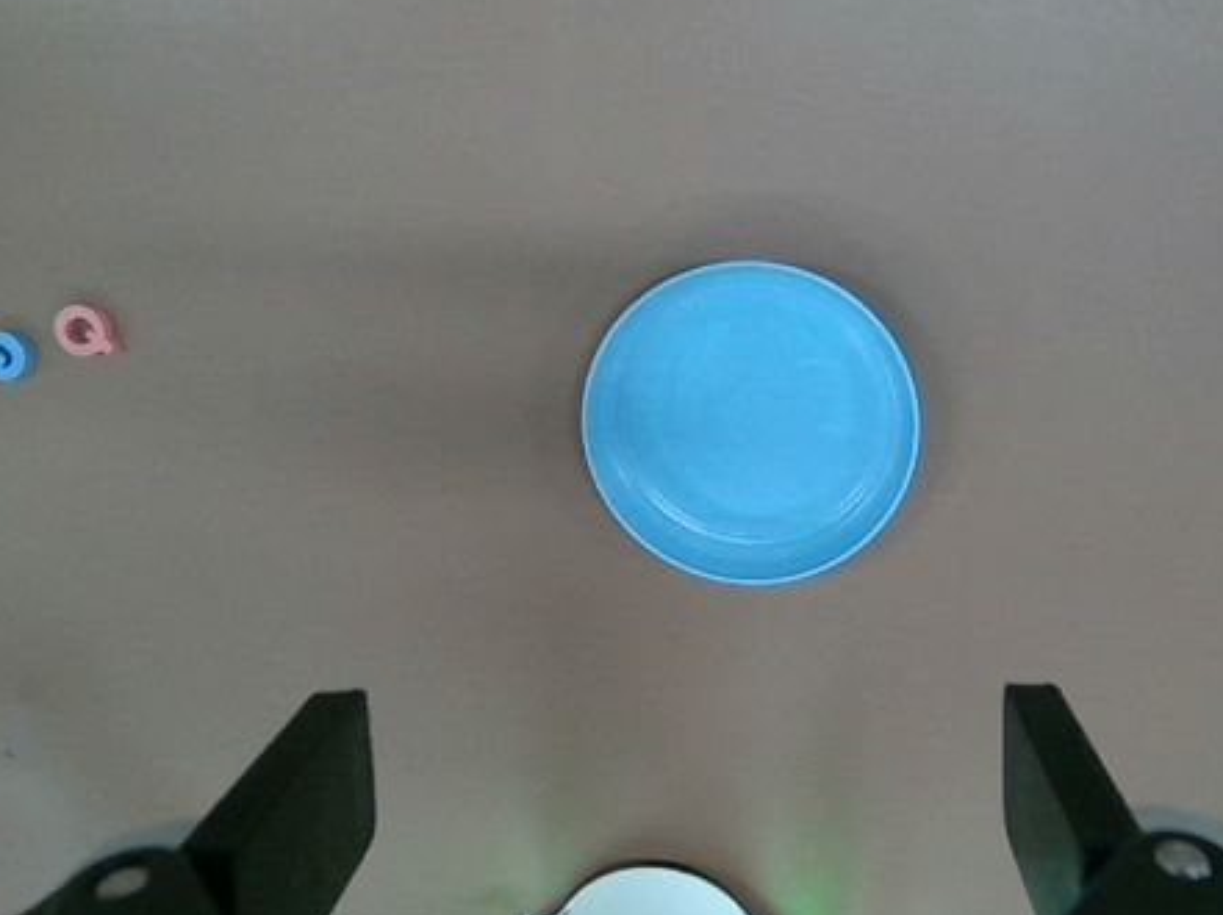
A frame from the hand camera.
Looking at the blue plate located at 747,420, how wide is it (centimeters)? 19.9 centimetres
